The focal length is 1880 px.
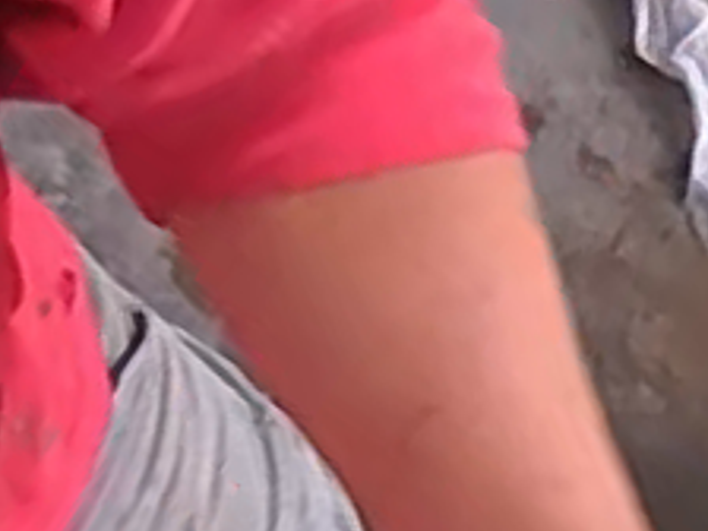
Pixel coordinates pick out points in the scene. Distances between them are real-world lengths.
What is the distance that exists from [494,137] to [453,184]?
0.059ft

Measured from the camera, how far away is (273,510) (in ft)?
2.653

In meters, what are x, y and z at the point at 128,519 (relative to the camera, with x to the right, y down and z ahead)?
(-0.084, 0.095, 0.718)

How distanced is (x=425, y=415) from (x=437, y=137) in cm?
6.9

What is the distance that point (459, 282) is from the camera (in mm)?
446

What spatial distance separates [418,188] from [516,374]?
0.166ft

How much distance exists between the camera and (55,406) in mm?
654

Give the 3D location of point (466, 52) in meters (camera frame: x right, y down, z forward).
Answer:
(0.028, -0.053, 0.463)

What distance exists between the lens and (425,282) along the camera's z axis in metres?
0.445

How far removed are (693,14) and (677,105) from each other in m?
0.089

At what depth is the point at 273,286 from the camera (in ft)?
1.474

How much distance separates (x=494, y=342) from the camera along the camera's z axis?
0.443 metres

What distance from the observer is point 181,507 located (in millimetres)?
740

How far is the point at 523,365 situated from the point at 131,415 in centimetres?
30.0

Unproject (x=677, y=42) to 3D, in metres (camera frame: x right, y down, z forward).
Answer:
(0.283, -0.196, 1.623)

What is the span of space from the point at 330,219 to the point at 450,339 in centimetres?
4.1

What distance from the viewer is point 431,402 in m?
0.436

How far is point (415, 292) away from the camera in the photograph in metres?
0.443
